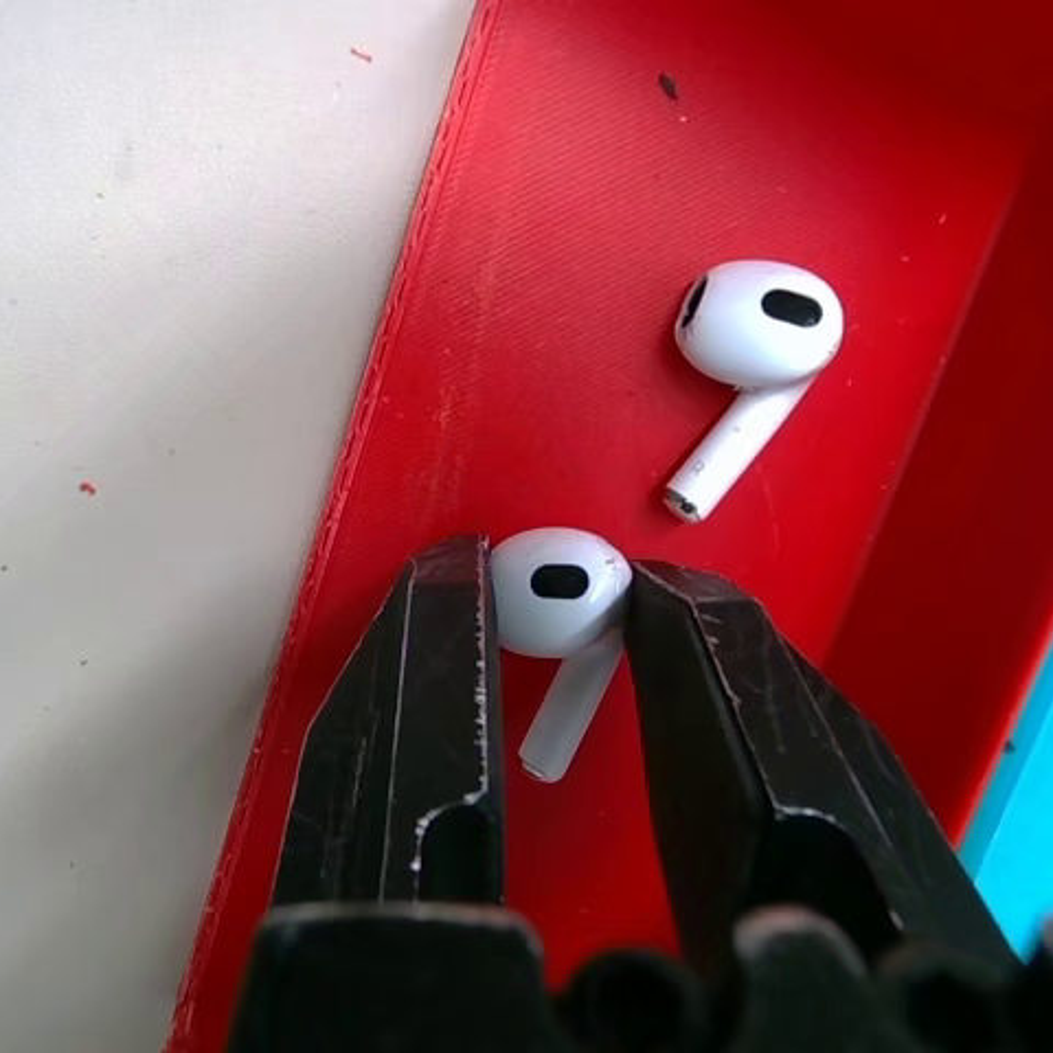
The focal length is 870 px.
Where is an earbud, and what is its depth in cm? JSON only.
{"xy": [760, 323], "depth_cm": 9.4}
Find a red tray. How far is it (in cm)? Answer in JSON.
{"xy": [988, 170], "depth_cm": 10.7}
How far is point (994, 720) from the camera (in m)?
0.090
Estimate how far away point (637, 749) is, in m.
0.115
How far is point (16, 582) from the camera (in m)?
0.096
